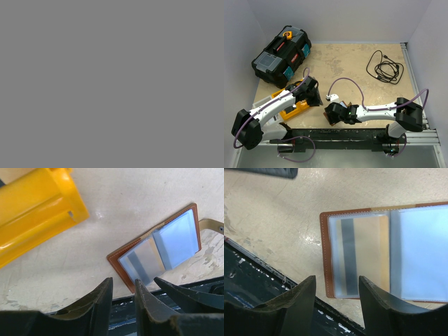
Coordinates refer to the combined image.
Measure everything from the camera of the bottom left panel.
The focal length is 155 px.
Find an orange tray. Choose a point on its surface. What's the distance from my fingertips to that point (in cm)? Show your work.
Where the fingertips would meet: at (123, 281), depth ≈ 14.8 cm
Orange tray: at (23, 215), depth ≈ 15.3 cm
Ahead = object depth - fingertip depth = 15.3 - 14.8 = 0.5 cm
Right of the fingertips ≈ -10.0 cm
Down from the fingertips ≈ -6.5 cm
Distance = √(ahead² + right² + down²) = √(0.5² + (-10.0)² + (-6.5)²) = 11.9 cm
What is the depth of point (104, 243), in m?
0.214
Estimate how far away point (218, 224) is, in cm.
27.9
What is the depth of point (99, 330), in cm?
8.5
